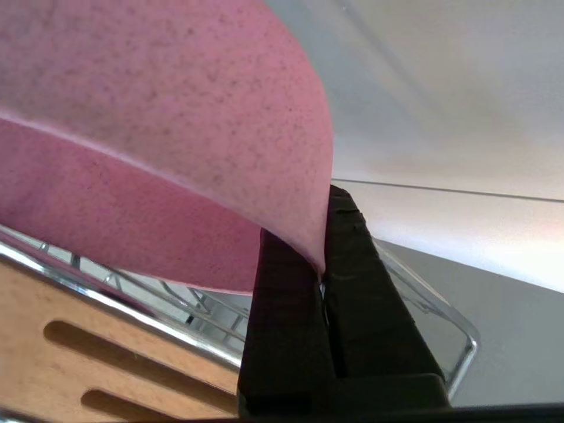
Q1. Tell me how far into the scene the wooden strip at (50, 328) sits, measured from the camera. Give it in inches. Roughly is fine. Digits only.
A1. 5

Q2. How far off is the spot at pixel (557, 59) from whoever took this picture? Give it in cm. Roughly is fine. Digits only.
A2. 19

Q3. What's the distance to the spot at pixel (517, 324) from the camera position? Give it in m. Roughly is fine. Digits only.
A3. 0.23

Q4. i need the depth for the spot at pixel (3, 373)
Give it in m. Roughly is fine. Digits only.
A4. 0.13

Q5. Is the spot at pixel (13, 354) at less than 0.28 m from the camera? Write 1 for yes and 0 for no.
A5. 1

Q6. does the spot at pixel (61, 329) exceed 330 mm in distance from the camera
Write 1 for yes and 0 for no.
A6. 0

